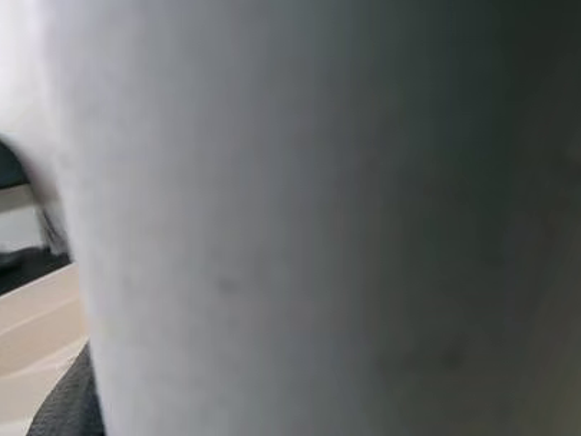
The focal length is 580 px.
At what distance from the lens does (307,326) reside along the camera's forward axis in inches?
2.06

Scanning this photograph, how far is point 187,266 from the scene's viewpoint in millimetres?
52

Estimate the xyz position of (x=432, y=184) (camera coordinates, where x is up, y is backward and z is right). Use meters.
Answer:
(0.003, -0.048, 0.011)

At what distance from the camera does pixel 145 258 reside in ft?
0.17

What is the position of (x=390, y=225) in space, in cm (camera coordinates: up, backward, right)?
(-0.1, -5.0, 0.8)

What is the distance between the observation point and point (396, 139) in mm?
47

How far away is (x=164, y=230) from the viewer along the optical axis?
0.05 metres

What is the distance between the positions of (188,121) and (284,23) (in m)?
0.01

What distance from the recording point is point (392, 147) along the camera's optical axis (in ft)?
0.15

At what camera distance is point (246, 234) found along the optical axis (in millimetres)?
50

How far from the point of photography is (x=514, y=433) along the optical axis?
0.197 feet

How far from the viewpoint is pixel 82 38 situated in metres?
0.05

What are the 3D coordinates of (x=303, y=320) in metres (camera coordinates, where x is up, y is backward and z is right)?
(-0.009, -0.052, 0.001)

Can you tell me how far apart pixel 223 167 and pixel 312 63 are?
0.036ft

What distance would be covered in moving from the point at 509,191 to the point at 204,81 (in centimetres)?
2.6
